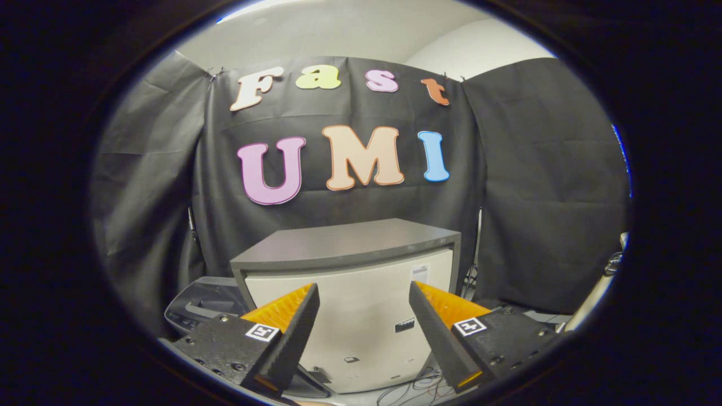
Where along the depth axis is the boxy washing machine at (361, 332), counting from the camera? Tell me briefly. About 9.5 inches.
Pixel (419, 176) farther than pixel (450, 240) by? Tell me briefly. 20.9 inches farther.
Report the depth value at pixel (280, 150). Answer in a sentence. Pixel (280, 150) sits about 25.3 inches away.
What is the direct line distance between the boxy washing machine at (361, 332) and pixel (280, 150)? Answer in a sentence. They're about 28.5 inches apart.
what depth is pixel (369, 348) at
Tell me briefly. About 9.8 inches from the camera.
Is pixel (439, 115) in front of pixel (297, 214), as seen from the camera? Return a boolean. False
